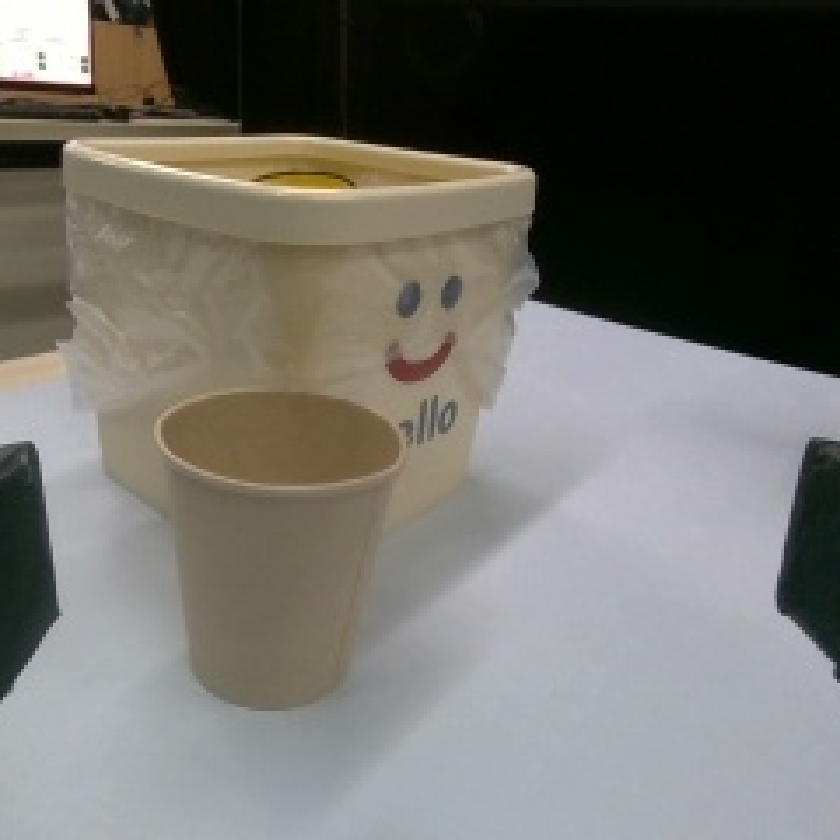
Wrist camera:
Query: To push the cup off the farther of the photo's left and right edges, which side of it do I poke, right or left?
A) right
B) left
Result: B) left
Query: Which side of the cup would you tap to send it away from the middle of the picture, right or left?
A) right
B) left
Result: A) right
